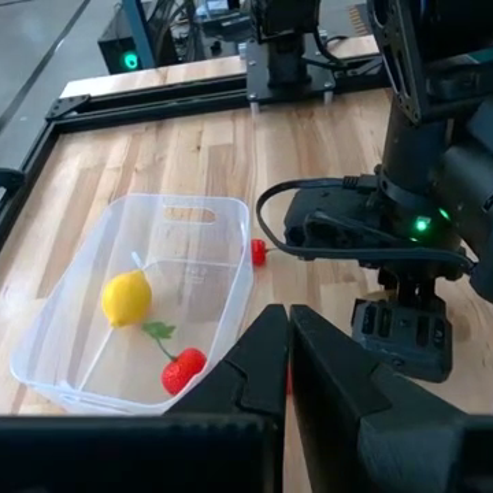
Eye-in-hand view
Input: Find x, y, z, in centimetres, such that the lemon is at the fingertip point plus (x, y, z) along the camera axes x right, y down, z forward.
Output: [-12.9, 2.3, 30.9]
